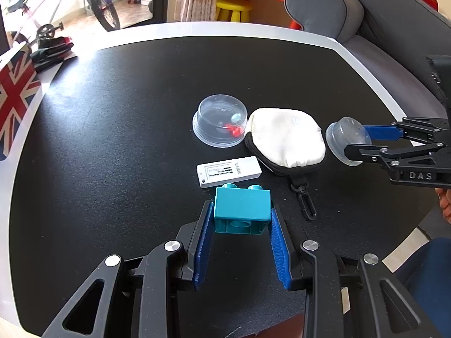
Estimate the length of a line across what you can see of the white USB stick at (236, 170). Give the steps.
True size ≈ 5.7 cm
Edges: (198, 177), (259, 166)
Apparent size = √((259 - 198)² + (177 - 166)²) = 62 px
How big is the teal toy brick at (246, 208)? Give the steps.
True size ≈ 3.1 cm
Edges: (214, 207), (270, 210)
Apparent size = √((270 - 214)² + (210 - 207)²) = 56 px
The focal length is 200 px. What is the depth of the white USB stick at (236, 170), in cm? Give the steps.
Depth = focal length · true size / apparent size = 200 · 5.7 / 62 = 18.4 cm
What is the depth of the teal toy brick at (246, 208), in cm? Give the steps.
Depth = focal length · true size / apparent size = 200 · 3.1 / 56 = 11.1 cm
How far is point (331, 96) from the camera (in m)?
0.30
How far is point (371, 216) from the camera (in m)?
0.19
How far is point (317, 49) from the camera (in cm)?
41.2
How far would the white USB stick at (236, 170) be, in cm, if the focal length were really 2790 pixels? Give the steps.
Depth = focal length · true size / apparent size = 2790 · 5.7 / 62 = 256.5 cm
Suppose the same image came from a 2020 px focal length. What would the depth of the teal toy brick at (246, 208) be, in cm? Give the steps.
Depth = focal length · true size / apparent size = 2020 · 3.1 / 56 = 111.8 cm
